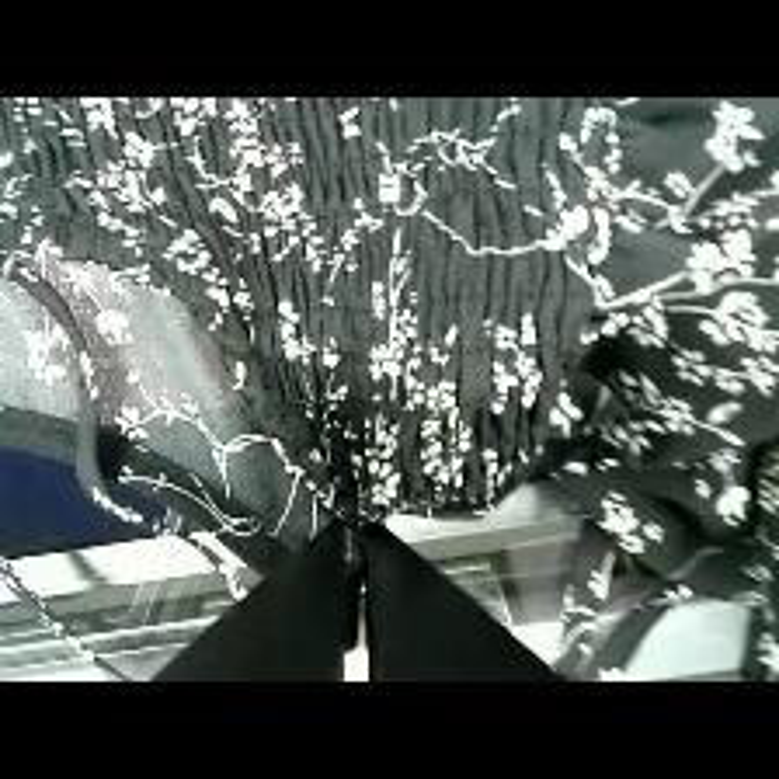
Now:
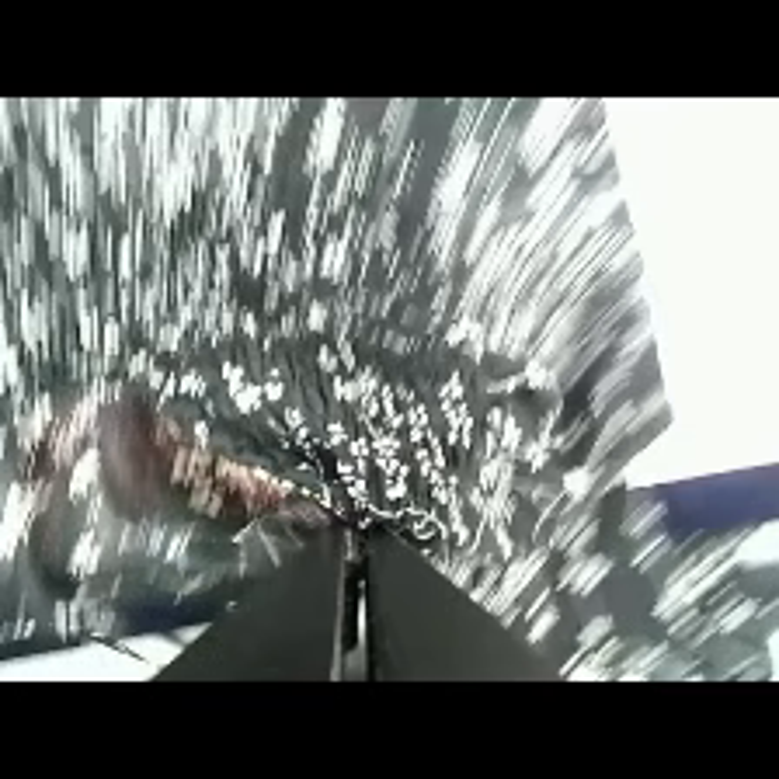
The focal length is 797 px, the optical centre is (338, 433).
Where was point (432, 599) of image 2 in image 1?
on the gripper
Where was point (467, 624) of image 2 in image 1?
on the gripper
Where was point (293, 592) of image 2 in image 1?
on the gripper
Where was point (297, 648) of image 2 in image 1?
on the gripper
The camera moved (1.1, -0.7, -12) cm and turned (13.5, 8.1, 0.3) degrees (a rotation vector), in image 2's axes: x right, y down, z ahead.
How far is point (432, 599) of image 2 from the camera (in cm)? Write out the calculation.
Match in image 1: it moves with the camera, so can't triangulate
Depth ≈ 15.1 cm
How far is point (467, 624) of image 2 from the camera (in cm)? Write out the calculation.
Match in image 1: it moves with the camera, so can't triangulate
Depth ≈ 14.1 cm
